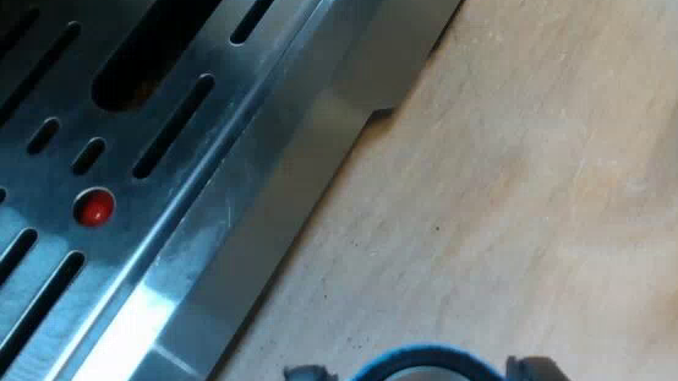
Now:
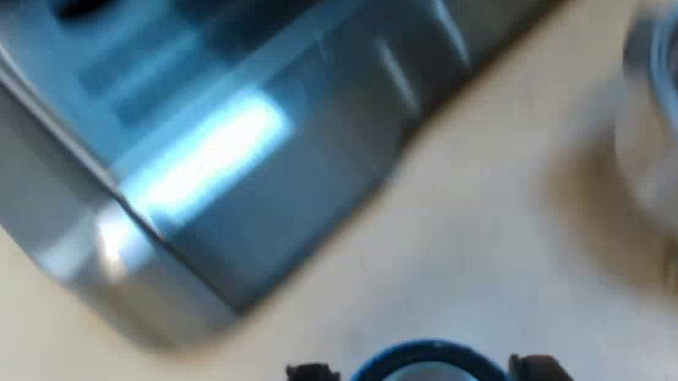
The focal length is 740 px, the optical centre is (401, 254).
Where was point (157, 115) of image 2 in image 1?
out of view
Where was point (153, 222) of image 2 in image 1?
out of view
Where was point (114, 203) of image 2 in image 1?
out of view
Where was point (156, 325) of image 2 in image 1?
out of view
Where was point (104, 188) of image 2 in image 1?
out of view
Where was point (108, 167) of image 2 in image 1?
out of view
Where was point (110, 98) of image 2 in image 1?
out of view
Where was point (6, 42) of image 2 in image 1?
out of view
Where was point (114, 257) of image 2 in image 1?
out of view
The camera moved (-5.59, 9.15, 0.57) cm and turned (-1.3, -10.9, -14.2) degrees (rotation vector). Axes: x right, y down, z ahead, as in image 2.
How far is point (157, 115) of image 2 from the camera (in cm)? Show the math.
Match in image 1: out of view, so can't triangulate
Depth by eye ≈ 17.0 cm
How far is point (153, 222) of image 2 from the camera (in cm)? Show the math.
Match in image 1: out of view, so can't triangulate
Depth by eye ≈ 16.1 cm
